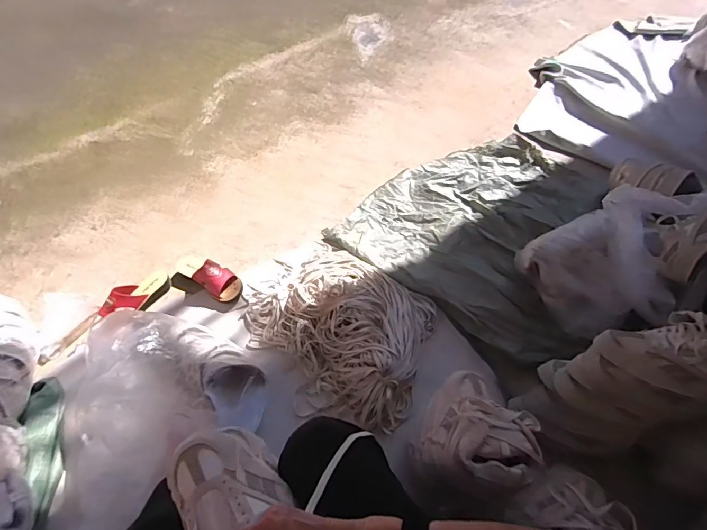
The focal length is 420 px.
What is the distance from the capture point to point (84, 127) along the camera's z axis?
176.7cm

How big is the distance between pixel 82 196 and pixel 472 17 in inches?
81.62

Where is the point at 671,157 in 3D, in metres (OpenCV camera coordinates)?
(1.018, -0.344, 1.329)

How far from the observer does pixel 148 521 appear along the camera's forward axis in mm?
530

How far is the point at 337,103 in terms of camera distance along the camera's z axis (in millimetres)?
1769

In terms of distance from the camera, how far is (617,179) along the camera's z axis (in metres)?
1.232

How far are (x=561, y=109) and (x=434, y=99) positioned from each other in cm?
49.7

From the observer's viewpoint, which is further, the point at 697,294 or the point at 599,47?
the point at 599,47

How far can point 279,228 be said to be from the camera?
4.274 feet

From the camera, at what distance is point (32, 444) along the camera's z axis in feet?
2.914

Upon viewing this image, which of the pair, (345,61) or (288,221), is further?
(345,61)

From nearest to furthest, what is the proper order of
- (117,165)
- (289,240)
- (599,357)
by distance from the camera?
(599,357), (289,240), (117,165)

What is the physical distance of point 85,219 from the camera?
4.556 ft

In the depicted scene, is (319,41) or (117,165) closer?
(117,165)

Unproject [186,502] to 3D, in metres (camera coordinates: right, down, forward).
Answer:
(-0.195, 0.277, 0.484)

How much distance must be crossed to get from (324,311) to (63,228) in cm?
98.4

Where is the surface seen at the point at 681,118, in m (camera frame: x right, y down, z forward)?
(1.223, -0.545, 1.548)

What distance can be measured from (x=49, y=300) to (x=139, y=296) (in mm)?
238

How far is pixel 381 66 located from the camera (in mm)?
1965

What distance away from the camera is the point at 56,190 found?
1488 mm

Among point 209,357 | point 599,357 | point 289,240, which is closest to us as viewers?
point 599,357

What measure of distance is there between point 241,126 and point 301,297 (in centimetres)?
97.8

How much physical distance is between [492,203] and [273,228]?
0.694 m
